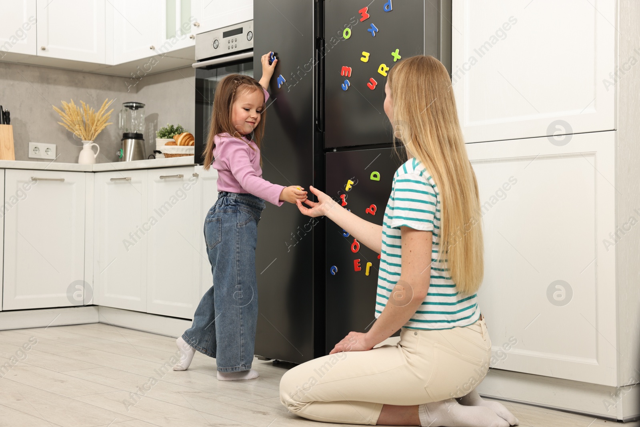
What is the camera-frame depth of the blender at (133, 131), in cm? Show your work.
Edge pixels: (130, 101), (131, 160)
Real size across the view ≈ 38.6 cm
Apparent size = √((131 − 130)² + (160 − 101)²) = 59 px
Focal length ≈ 600 px
Depth = focal length × real size ÷ apparent size = 600 × 38.6 ÷ 59 = 392.5 cm
